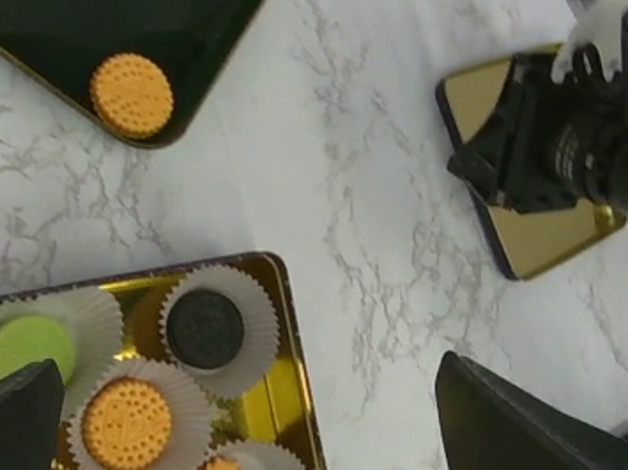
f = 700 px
From the camera's perspective, should a hand pushing the round dotted biscuit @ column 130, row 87 sideways away from the gripper start on its left or right side?
right
Viewing this photo on a small screen that starts at the top and scrolls down, which of the orange cookie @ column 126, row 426 or the round dotted biscuit comes into view last?
the orange cookie
Suppose the round dotted biscuit moved straight down the image without any sideways drift. Would it end up in the left half of the frame?
yes
To crop the orange cookie out of the photo while keeping the round dotted biscuit, which edge should you trim from: top or bottom?
bottom
